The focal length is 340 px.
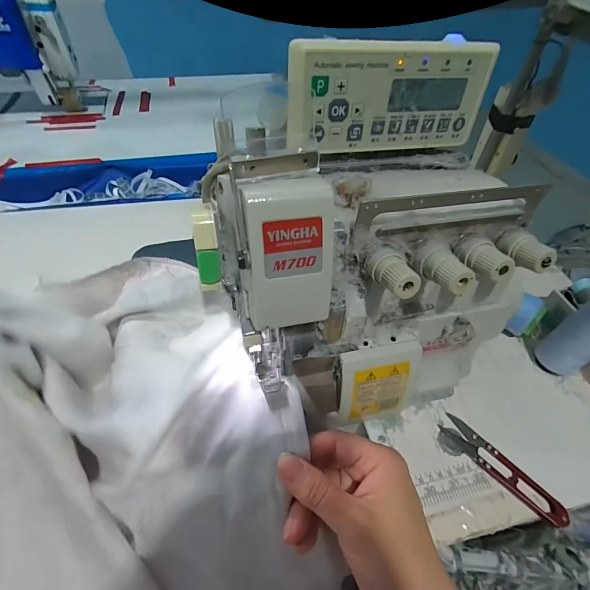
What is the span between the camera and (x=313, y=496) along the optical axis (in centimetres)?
20.5

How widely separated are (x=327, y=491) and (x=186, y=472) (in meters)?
0.089

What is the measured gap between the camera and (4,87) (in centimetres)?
89.7

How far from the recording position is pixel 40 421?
20.6 cm

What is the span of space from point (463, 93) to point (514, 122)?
0.335 metres

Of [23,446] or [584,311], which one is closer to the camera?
[23,446]

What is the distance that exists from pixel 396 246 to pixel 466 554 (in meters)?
0.704

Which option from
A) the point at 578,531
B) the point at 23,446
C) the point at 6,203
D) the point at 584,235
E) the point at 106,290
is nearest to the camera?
the point at 23,446

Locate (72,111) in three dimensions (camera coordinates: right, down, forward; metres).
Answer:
(-0.571, -0.471, 0.868)

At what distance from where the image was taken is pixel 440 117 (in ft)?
0.854

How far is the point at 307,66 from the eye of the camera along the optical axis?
0.704 ft

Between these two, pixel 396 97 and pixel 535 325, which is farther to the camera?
pixel 535 325

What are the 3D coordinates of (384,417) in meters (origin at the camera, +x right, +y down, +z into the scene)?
(0.091, 0.124, 0.344)

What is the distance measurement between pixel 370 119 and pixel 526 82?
383 millimetres

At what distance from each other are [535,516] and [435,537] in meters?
0.094

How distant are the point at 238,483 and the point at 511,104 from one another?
590mm

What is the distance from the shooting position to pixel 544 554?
606 mm

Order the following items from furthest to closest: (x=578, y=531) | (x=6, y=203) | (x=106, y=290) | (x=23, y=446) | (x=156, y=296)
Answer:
(x=6, y=203) → (x=578, y=531) → (x=106, y=290) → (x=156, y=296) → (x=23, y=446)

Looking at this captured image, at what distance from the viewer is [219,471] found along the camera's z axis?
0.218 metres

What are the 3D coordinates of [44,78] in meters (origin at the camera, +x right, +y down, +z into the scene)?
(-0.563, -0.487, 0.761)

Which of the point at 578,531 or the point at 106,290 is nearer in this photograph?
the point at 106,290

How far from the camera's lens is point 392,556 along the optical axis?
0.187 meters

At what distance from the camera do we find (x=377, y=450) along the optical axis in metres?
0.228
